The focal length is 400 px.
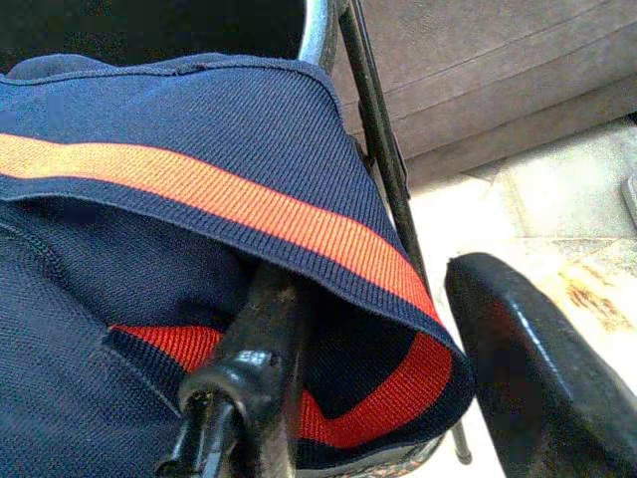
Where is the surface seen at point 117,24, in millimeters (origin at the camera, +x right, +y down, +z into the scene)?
(-145, -150, 285)

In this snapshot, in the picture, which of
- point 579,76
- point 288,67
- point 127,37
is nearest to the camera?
point 288,67

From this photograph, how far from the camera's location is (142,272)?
91 mm

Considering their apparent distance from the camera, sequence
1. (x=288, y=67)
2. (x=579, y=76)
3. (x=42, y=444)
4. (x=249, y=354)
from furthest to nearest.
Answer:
1. (x=579, y=76)
2. (x=288, y=67)
3. (x=42, y=444)
4. (x=249, y=354)

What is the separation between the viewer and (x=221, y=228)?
6.7 centimetres

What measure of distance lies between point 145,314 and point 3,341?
2.7cm

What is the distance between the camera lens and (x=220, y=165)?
0.250 feet

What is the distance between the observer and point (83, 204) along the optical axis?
93 mm

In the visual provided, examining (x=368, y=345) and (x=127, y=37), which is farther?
(x=127, y=37)

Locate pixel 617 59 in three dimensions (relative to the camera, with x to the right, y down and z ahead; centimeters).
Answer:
(40.7, -24.1, 55.5)

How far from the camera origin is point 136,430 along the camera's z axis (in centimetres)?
7.9

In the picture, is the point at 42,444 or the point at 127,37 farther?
the point at 127,37

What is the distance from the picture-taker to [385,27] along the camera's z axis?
0.50m

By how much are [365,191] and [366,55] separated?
26.2 cm

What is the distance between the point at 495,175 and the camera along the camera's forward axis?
2.498 feet

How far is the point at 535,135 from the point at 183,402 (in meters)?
0.77

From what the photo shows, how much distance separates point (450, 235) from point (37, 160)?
0.70m

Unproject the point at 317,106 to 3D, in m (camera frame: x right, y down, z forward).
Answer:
(-0.001, -0.031, 0.097)

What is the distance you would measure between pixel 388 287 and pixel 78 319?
65mm

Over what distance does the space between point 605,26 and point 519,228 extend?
32.7 centimetres

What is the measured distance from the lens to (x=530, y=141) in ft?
2.29

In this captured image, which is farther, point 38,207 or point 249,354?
point 38,207

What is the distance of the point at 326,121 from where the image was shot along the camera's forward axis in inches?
3.78
